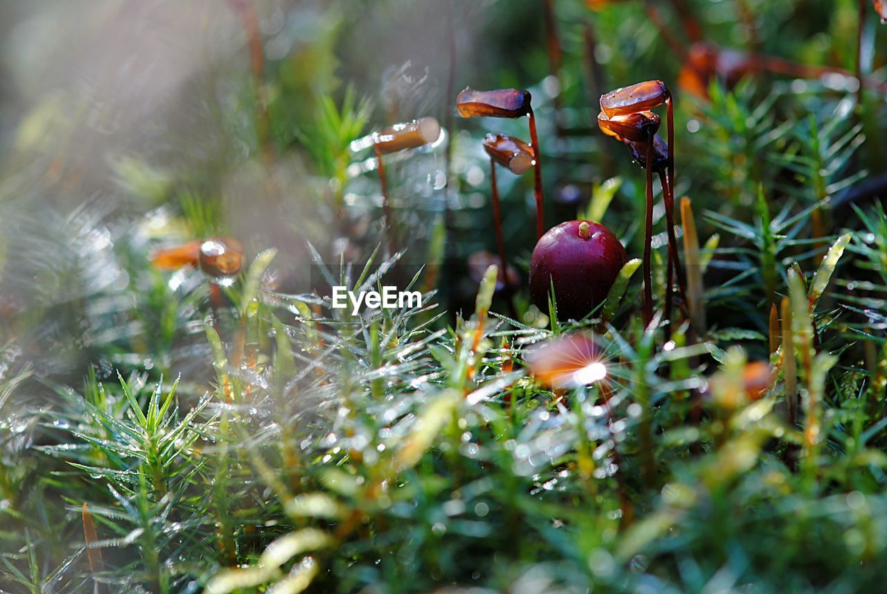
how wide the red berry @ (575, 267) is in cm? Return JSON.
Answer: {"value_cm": 1.0}
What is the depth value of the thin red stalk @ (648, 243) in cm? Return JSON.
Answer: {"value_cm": 11.3}
